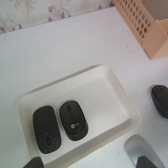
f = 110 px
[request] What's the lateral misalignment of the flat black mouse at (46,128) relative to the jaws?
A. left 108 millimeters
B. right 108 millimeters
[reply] A.
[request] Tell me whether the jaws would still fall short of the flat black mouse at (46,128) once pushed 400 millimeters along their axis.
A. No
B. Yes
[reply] A.
